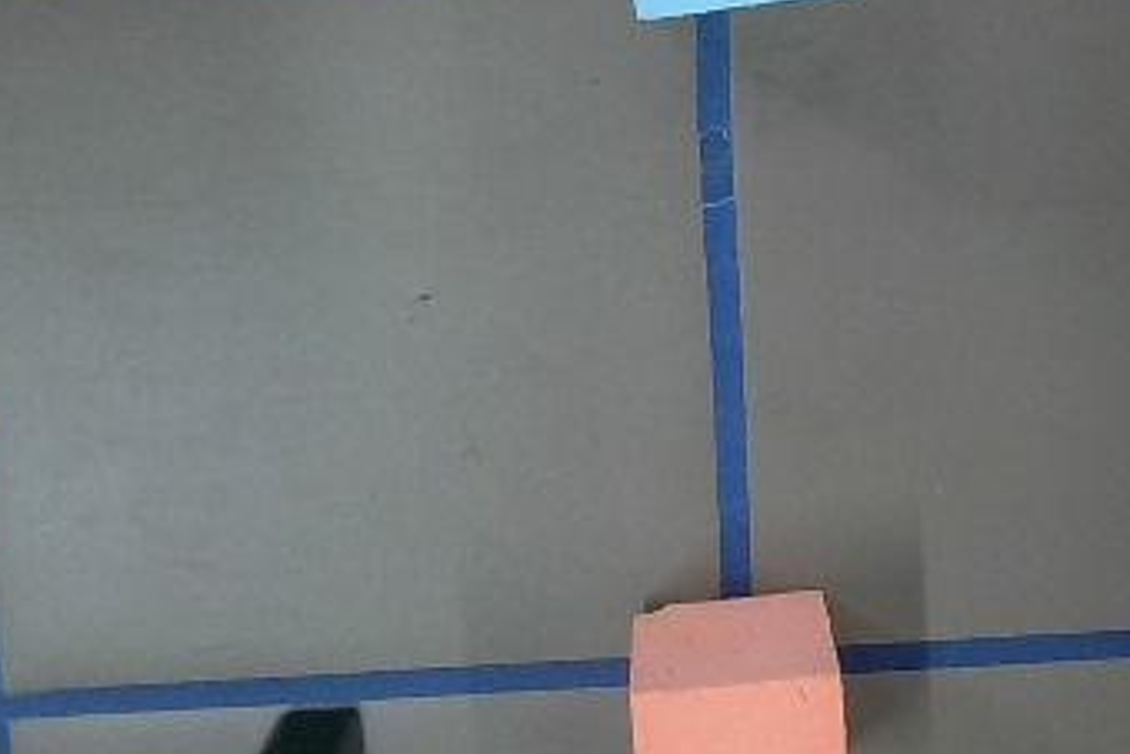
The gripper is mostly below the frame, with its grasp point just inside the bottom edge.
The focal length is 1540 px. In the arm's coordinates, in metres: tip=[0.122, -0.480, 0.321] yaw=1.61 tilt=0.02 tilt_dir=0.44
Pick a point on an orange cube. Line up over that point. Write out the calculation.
Orange cube: pixel (741, 715)
Spot straight below the gripper: (746, 241)
Gap right in the image ≈ -0.005 m
Gap up in the image ≈ -0.131 m
Image right, in the arm's axes = (cos(yaw), sin(yaw)) = (cos(1.61), sin(1.61)) = (-0.039, 0.999)
Image up, in the arm's axes = (-sin(yaw), cos(yaw)) = (-0.999, -0.039)
Move = gap right * image right + gap up * image up = -0.005 * (-0.039, 0.999) + (-0.131) * (-0.999, -0.039) = (0.131, 0.000) m
New position = tip + move = (0.122, -0.480) + (0.131, 0.000) = (0.253, -0.480) m
Distance to move = sqrt(0.131^2 + 0.000^2) = 0.131 m
Lined up before moving (within 0.02 m)? 0.131 >= 0.02, so no
